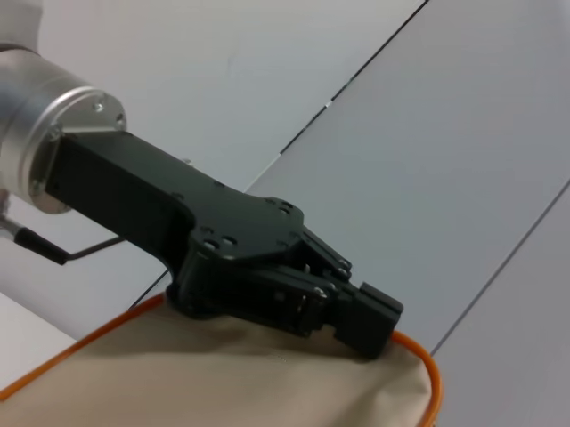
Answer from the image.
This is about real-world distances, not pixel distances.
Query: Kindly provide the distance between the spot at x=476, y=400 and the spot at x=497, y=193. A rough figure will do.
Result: Approximately 9 inches
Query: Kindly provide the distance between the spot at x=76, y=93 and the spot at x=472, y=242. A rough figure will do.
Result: Approximately 19 inches
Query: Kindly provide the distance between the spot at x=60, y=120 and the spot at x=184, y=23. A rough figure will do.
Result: Approximately 21 inches
